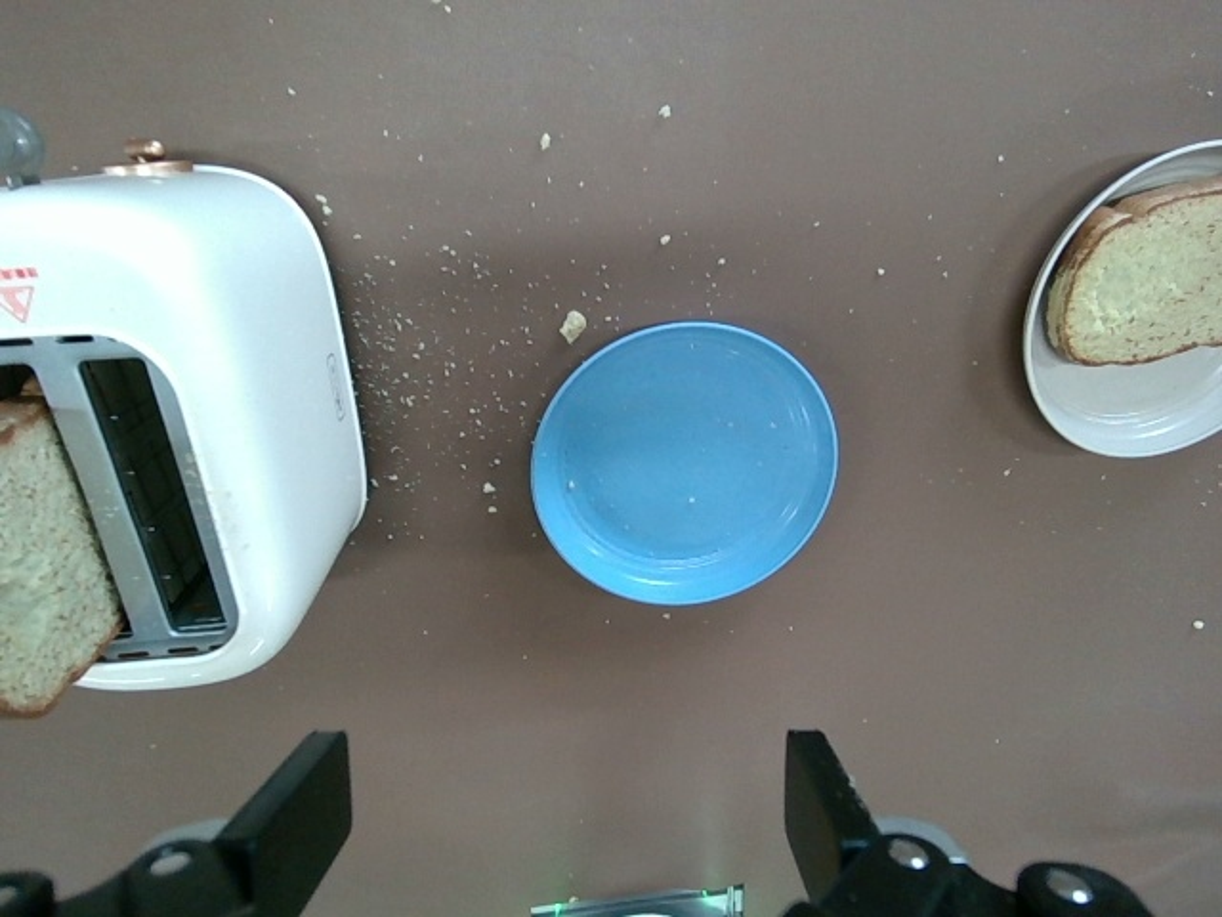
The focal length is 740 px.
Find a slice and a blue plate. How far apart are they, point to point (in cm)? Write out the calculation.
Slice: at (1135, 297), depth ≈ 44.8 cm
Blue plate: at (684, 457), depth ≈ 49.0 cm
Offset across the image ≈ 28.9 cm
Depth offset = 49.0 − 44.8 = 4.2 cm
Straight-line distance = √(offset across the image² + depth offset²) = √(28.9² + 4.2²) = 29.2 cm
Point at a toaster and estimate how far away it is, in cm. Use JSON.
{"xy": [172, 316], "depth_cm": 27.7}
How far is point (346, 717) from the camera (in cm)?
56.0
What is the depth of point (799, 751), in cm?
14.0
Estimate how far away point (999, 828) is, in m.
0.674
